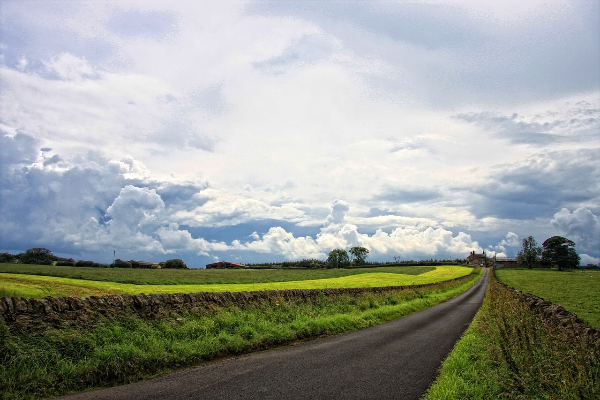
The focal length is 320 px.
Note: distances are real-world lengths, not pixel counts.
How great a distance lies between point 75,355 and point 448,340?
40.2 feet

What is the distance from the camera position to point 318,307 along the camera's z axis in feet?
55.4

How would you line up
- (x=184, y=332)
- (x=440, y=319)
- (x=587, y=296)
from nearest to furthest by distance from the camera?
(x=184, y=332), (x=440, y=319), (x=587, y=296)

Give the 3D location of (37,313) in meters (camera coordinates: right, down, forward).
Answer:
(-6.52, 2.82, 8.04)

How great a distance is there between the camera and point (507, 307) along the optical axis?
42.7 feet

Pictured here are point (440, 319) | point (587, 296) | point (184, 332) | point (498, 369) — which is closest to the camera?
point (498, 369)

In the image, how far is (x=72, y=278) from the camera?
146 feet

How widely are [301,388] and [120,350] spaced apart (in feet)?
15.0

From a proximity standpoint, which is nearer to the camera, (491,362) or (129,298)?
(491,362)

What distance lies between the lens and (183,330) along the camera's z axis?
32.4 feet

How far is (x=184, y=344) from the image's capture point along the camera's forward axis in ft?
30.1

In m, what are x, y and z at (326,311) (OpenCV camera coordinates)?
(1.37, 5.66, 16.52)

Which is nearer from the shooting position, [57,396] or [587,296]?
[57,396]

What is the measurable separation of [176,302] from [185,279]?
4384 centimetres

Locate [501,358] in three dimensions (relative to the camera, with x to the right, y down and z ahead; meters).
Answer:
(4.59, 3.59, 7.37)

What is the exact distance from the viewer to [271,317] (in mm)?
13070

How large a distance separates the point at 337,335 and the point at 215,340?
16.7 feet

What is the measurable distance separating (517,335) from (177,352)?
29.4 feet

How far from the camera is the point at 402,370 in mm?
8406

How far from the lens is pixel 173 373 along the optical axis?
7793mm

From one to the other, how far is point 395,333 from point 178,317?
852cm

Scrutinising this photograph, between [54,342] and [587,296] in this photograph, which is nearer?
[54,342]

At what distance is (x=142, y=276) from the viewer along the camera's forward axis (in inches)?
2058
